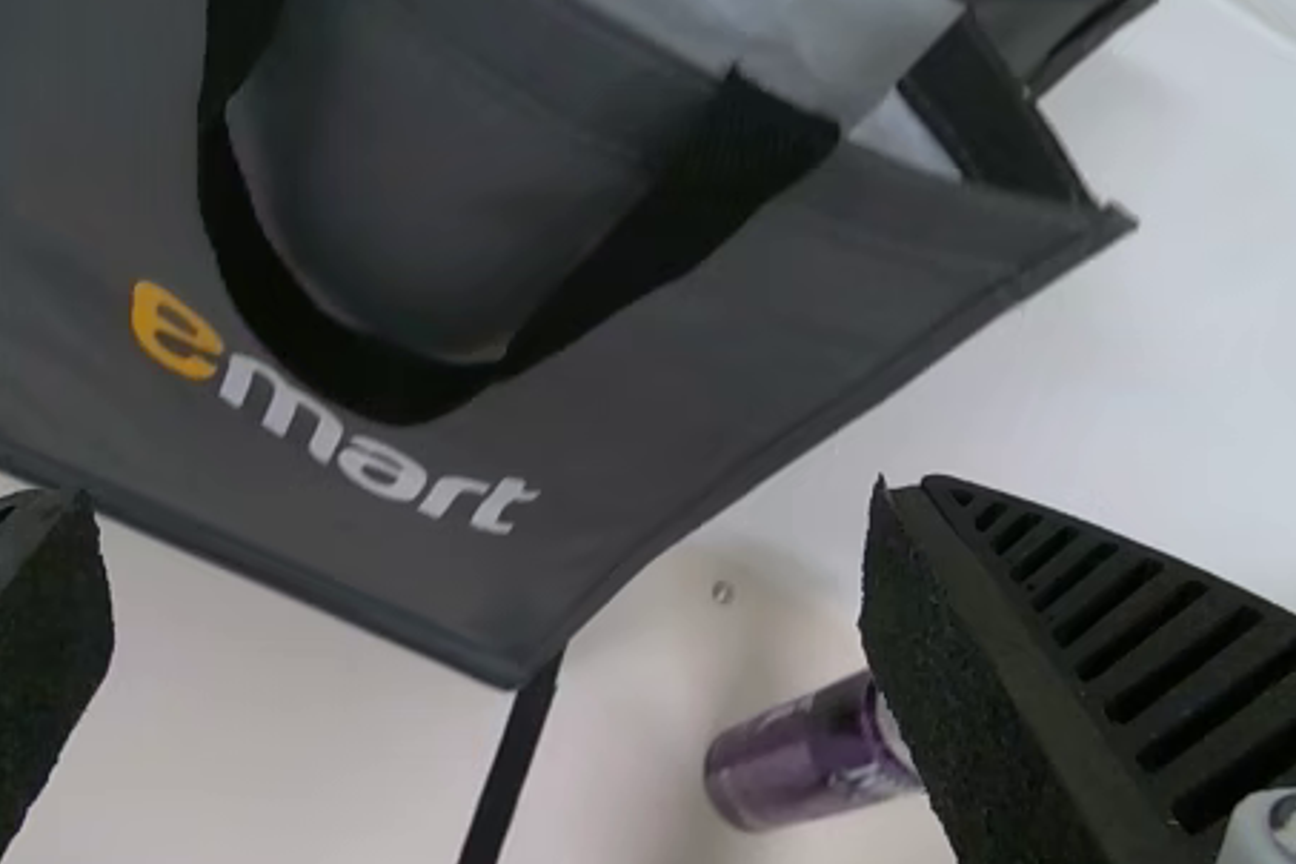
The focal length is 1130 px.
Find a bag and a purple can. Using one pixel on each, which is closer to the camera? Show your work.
Bag: at (421, 227), depth ≈ 28.7 cm
Purple can: at (828, 750), depth ≈ 49.9 cm
Comparison: 28.7 < 49.9
Closer to the camera: bag
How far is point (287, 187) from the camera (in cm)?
29.2
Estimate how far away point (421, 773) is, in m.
0.540
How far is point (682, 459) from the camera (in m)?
0.365
